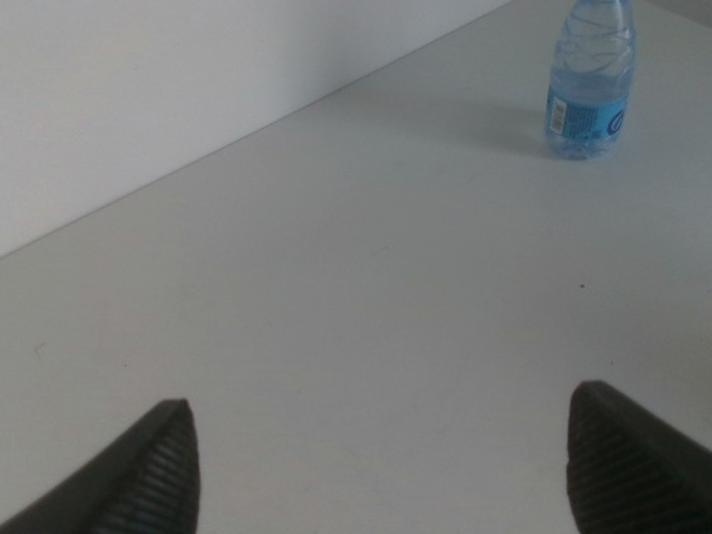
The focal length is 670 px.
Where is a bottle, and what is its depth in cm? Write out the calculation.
Pixel: (595, 51)
Edges: (550, 73), (631, 83)
Span in the image = √((631 - 550)² + (83 - 73)²) = 82 px
True span ≈ 6.3 cm
Distance = focal length · true span / span in the image = 670 · 6.3 / 82 = 51.5 cm
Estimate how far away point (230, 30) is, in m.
0.577
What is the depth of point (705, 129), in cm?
59.1
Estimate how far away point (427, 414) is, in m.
0.436
